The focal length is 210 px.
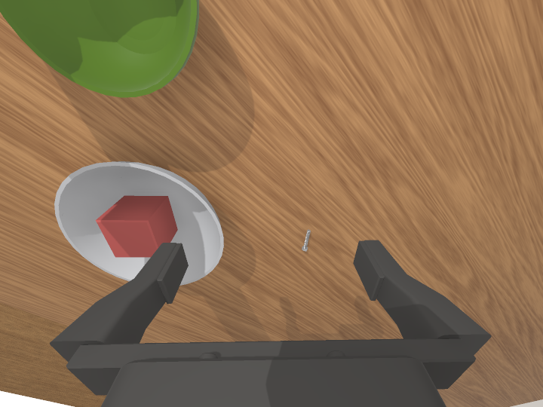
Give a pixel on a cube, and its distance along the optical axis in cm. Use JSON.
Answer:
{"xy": [138, 225], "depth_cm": 17.6}

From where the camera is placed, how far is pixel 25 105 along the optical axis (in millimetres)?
172

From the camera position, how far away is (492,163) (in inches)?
8.06

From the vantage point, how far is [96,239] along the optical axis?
8.19 inches

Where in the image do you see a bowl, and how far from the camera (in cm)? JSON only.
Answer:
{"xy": [120, 182], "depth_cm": 19.7}

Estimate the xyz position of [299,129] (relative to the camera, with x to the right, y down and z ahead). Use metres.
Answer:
(0.024, -0.065, 0.185)

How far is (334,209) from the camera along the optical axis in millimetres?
231

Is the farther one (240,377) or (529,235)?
(529,235)

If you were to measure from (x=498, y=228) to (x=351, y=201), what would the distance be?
18.5cm

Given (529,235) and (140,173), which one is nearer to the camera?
(140,173)

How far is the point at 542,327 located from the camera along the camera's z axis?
0.367m

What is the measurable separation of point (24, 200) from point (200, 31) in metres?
0.250

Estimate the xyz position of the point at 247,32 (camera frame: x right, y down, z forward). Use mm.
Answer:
(-17, -122, 150)

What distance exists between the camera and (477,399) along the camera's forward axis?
1.819ft

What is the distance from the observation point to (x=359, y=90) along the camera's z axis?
0.556 feet

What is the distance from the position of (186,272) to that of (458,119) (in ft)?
0.978

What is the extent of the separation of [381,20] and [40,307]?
0.540 m

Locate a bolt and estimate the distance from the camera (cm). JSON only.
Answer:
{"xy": [306, 241], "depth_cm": 24.8}

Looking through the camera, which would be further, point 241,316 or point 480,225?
point 241,316

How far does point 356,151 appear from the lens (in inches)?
7.72
